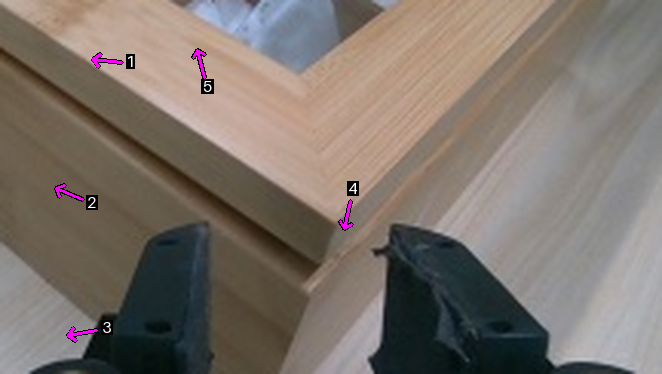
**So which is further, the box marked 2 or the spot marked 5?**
The box marked 2.

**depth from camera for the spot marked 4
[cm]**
10.7 centimeters.

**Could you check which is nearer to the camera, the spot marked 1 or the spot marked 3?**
The spot marked 1.

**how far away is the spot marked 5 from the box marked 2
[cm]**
5.2 centimeters.

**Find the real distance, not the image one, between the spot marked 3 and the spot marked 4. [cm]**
10.4 centimeters.

